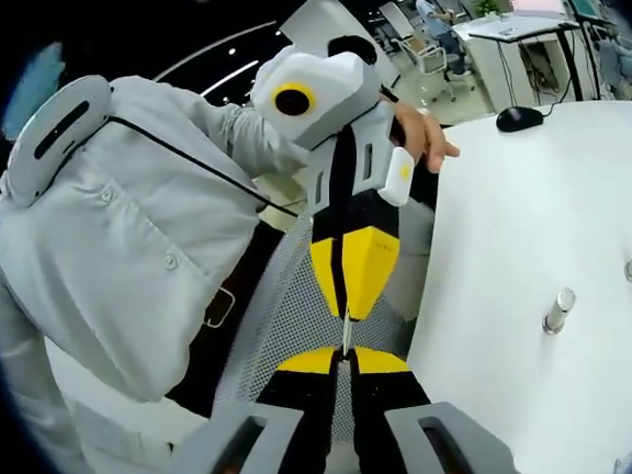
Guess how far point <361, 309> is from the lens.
Around 113 millimeters.
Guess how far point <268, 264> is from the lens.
Around 256 millimeters.
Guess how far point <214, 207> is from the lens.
Around 213 millimeters.
